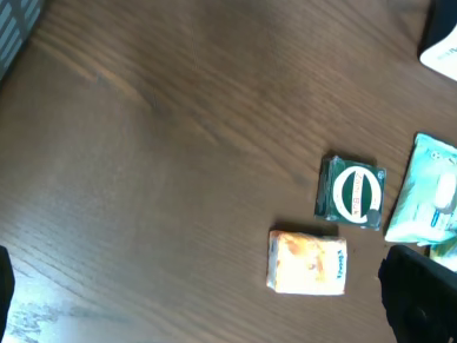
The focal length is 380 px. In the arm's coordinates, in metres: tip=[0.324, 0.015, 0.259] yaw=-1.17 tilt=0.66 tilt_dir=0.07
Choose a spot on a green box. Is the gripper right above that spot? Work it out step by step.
Green box: at (351, 180)
Spot straight below the gripper: (119, 216)
Offset right in the picture ≈ 0.227 m
Offset up in the picture ≈ 0.035 m
Picture right, in the arm's axes = (cos(yaw), sin(yaw)) = (cos(-1.17), sin(-1.17)) = (0.390, -0.921)
Picture up, in the arm's axes = (-sin(yaw), cos(yaw)) = (0.921, 0.390)
Move = offset right * picture right + offset up * picture up = 0.227 * (0.390, -0.921) + 0.035 * (0.921, 0.390) = (0.121, -0.195) m
Target = tip + move = (0.324, 0.015) + (0.121, -0.195) = (0.445, -0.180) m
Length of the move = sqrt(0.121^2 + (-0.195)^2) = 0.229 m
Lined up (within 0.02 m)? 0.229 >= 0.02, so no
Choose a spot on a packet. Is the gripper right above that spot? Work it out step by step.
Packet: at (443, 175)
Spot straight below the gripper: (119, 216)
Offset right in the picture ≈ 0.329 m
Offset up in the picture ≈ 0.043 m
Picture right, in the arm's axes = (cos(yaw), sin(yaw)) = (cos(-1.17), sin(-1.17)) = (0.390, -0.921)
Picture up, in the arm's axes = (-sin(yaw), cos(yaw)) = (0.921, 0.390)
Move = offset right * picture right + offset up * picture up = 0.329 * (0.390, -0.921) + 0.043 * (0.921, 0.390) = (0.168, -0.286) m
Target = tip + move = (0.324, 0.015) + (0.168, -0.286) = (0.492, -0.271) m
Length of the move = sqrt(0.168^2 + (-0.286)^2) = 0.332 m
Lined up (within 0.02 m)? 0.332 >= 0.02, so no
